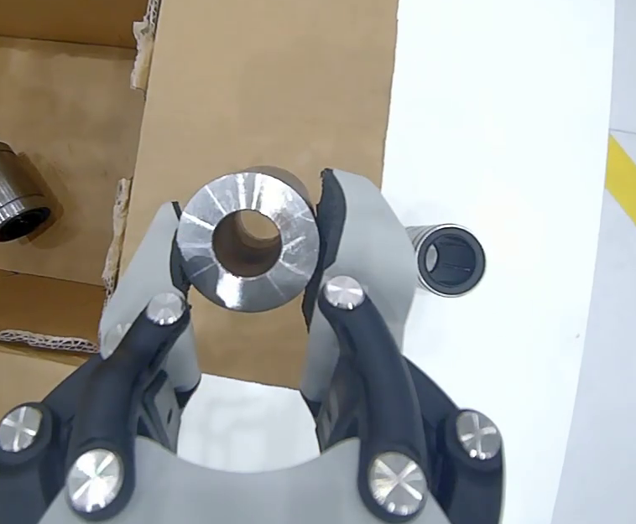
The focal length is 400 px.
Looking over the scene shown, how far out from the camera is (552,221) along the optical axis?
0.372 metres

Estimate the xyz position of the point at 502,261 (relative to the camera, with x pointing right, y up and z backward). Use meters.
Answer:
(0.158, 0.001, -0.370)

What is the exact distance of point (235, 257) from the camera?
108 millimetres

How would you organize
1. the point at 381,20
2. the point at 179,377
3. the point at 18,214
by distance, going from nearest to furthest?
the point at 179,377 < the point at 381,20 < the point at 18,214

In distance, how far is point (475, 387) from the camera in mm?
375

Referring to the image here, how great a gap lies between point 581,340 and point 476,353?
95mm

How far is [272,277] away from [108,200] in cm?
29.0

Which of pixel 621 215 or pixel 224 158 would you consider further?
pixel 621 215

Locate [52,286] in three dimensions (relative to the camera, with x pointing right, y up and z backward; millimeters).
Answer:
(-216, -22, -301)

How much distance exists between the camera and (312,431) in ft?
1.206

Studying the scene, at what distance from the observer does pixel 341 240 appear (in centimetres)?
9.6

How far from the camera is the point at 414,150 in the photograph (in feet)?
1.176

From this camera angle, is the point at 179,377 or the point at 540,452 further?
the point at 540,452

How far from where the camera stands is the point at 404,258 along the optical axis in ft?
0.323

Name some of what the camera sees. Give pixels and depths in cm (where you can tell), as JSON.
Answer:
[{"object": "white table", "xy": [496, 31], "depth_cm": 35.6}, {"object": "open cardboard box", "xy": [261, 31], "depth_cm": 18.4}, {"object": "silver metal cylinder", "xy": [248, 241]}]

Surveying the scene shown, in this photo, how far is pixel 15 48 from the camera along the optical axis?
1.011 feet

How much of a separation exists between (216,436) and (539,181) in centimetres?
36.3

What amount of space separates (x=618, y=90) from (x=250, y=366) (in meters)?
1.217
